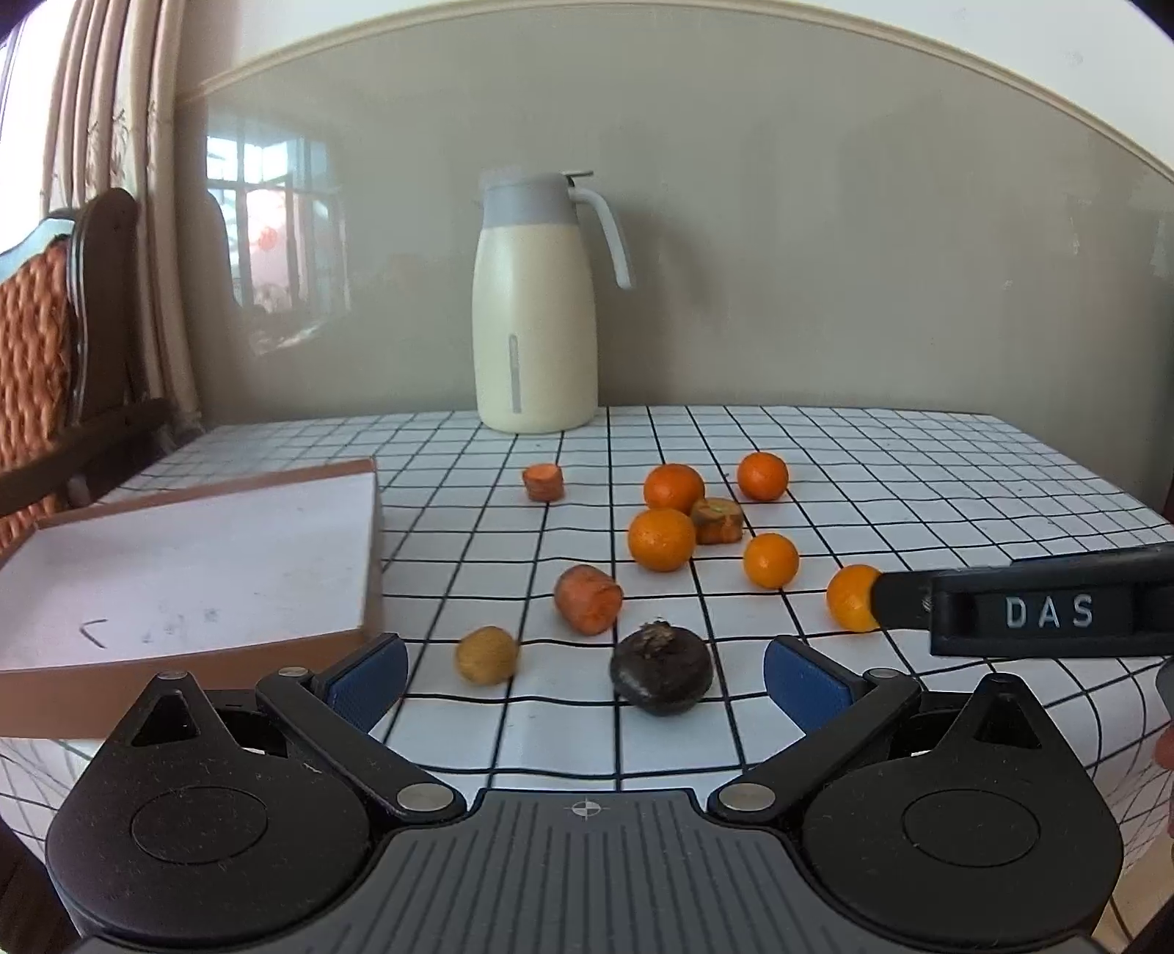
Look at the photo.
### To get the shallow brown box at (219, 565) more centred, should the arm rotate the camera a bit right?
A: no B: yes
A: no

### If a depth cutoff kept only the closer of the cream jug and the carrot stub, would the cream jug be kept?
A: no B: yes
A: no

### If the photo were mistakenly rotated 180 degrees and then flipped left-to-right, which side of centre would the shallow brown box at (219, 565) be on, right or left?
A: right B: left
B: left

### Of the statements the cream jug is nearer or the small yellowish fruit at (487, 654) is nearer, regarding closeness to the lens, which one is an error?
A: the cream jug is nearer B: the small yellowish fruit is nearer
A: the cream jug is nearer

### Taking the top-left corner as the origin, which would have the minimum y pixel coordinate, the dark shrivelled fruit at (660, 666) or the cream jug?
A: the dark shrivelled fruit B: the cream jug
B: the cream jug

